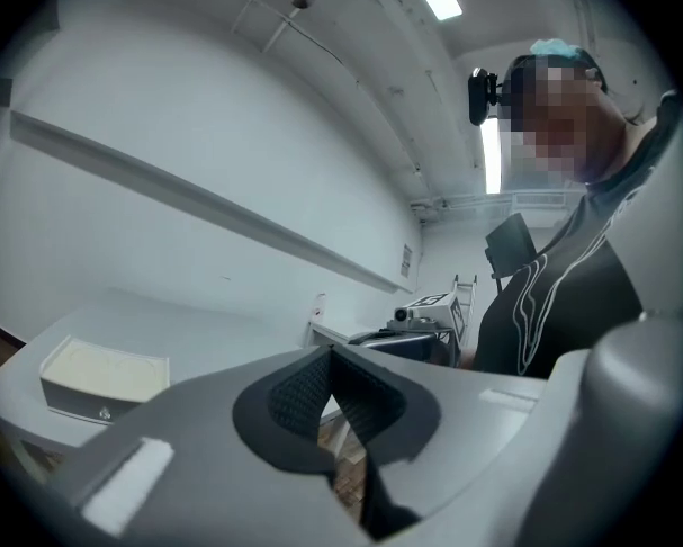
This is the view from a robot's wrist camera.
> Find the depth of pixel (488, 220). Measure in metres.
Close to 2.750 metres.
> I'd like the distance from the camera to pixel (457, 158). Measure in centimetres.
Its depth is about 182.6 centimetres.
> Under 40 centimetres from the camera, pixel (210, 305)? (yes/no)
no
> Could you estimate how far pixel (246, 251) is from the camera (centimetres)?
It's 112.0 centimetres away.
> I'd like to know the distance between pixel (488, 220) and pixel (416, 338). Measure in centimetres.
Close to 407.4 centimetres.
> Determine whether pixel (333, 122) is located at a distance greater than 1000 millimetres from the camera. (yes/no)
yes
